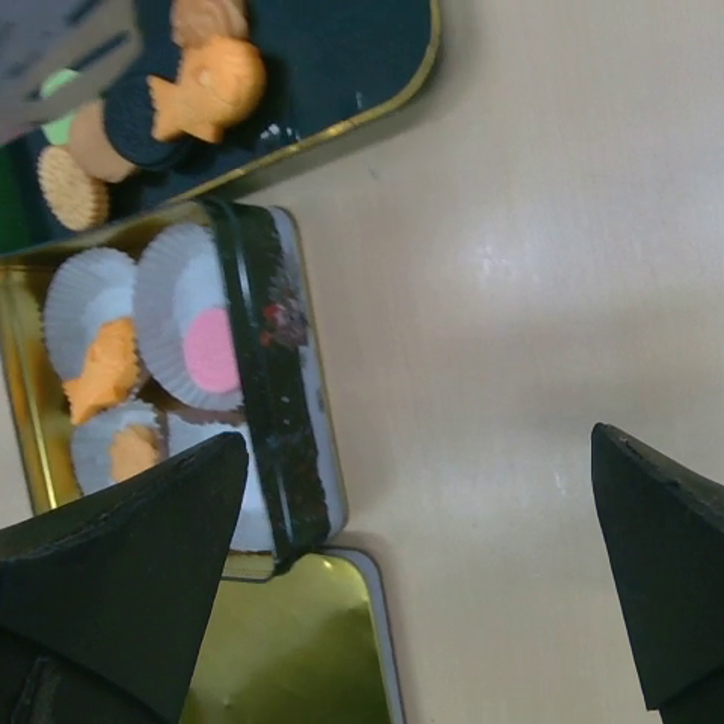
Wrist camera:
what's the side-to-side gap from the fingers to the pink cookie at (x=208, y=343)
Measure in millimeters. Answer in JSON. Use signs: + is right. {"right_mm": -112}
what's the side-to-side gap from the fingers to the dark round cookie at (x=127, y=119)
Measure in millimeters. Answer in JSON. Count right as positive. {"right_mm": -149}
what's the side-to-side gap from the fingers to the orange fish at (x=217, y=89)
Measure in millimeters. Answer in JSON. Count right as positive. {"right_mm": -95}
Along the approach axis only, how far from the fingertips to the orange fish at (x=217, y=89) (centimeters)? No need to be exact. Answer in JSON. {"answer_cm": 19}
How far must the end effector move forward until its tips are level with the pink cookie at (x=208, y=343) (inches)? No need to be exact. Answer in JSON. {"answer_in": 5}
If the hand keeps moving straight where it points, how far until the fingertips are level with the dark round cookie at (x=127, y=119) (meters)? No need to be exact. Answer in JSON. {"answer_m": 0.20}
